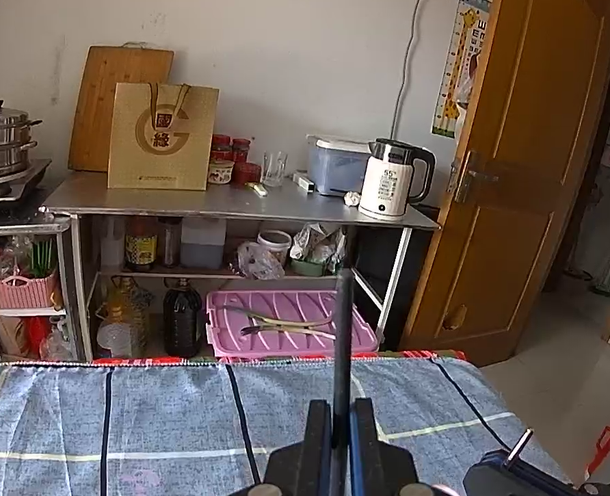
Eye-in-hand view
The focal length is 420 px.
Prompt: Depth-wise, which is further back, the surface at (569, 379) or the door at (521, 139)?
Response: surface at (569, 379)

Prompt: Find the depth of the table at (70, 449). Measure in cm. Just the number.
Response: 36.6

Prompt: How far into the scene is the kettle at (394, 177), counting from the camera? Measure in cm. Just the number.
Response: 122.3

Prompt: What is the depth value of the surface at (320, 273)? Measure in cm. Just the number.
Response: 160.4

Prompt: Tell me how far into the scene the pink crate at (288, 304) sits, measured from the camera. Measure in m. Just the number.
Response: 1.483

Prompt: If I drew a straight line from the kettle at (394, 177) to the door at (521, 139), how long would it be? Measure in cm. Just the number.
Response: 55.2

